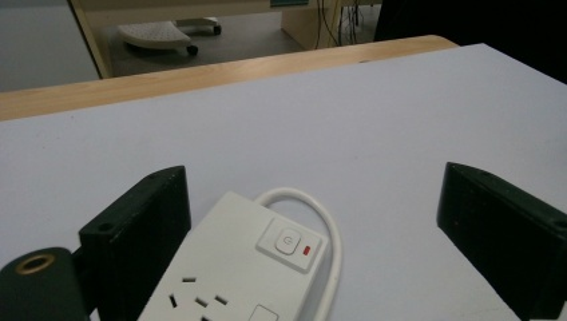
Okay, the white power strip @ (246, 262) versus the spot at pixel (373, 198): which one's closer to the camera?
The white power strip @ (246, 262).
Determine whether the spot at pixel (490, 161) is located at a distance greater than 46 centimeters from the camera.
No.
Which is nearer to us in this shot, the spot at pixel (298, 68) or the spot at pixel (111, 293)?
The spot at pixel (111, 293).
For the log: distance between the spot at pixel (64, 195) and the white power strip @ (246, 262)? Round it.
Approximately 17 centimeters.
